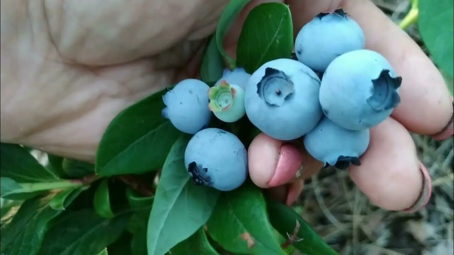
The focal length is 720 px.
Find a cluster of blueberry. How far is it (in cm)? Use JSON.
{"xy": [289, 101], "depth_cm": 15.5}
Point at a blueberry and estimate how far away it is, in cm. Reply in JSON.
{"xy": [359, 89], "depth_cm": 14.6}
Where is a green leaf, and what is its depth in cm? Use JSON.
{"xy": [136, 139], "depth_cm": 19.7}
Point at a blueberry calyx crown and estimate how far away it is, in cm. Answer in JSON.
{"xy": [384, 92], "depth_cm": 14.8}
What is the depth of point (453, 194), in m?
0.28
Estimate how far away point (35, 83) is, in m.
0.24
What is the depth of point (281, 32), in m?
0.18
